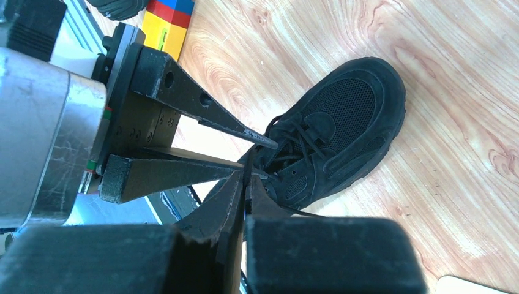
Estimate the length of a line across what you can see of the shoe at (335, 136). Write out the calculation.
Physical size: about 10.3 cm
Edge pixels: (303, 96), (366, 175)
Size in pixels = sqrt((366 - 303)^2 + (175 - 96)^2) = 101 px
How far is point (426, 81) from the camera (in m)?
0.246
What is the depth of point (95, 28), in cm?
55.3
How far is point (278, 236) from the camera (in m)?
0.033
